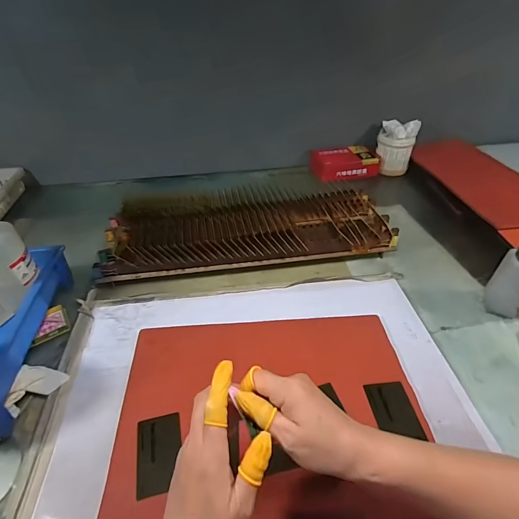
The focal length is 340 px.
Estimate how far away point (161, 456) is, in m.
0.405
